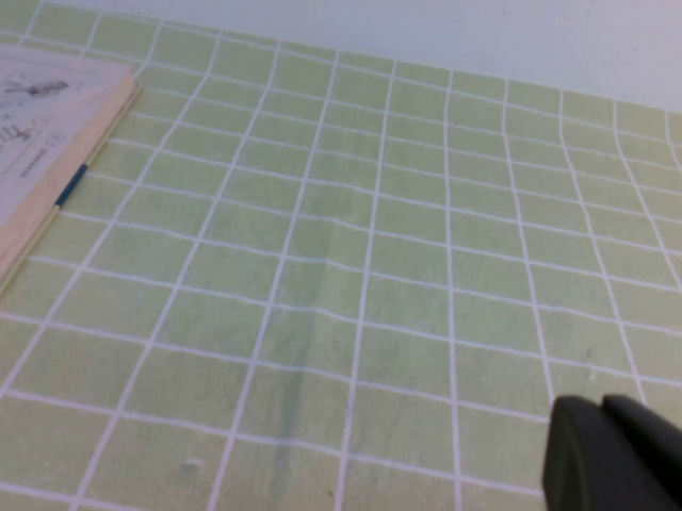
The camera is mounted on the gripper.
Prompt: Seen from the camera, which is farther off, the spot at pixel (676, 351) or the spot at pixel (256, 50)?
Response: The spot at pixel (256, 50).

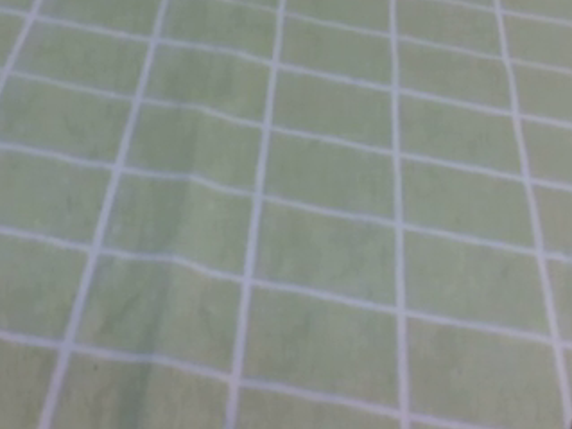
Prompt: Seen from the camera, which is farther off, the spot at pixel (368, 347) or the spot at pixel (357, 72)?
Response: The spot at pixel (357, 72).

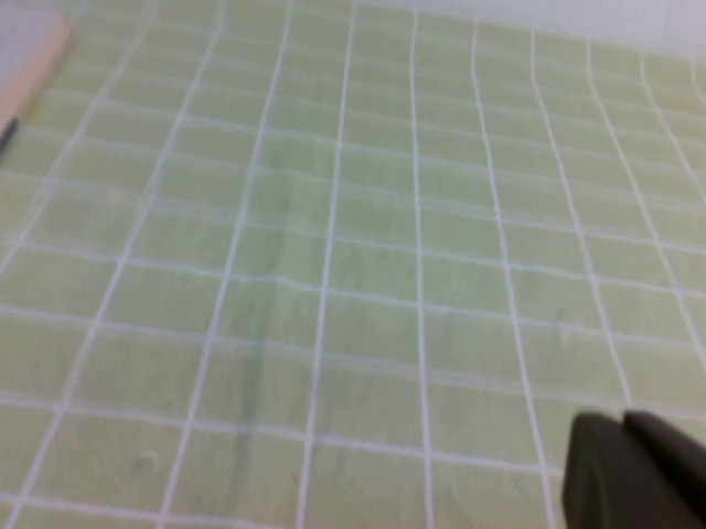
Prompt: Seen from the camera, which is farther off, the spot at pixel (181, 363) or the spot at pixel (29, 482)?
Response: The spot at pixel (181, 363).

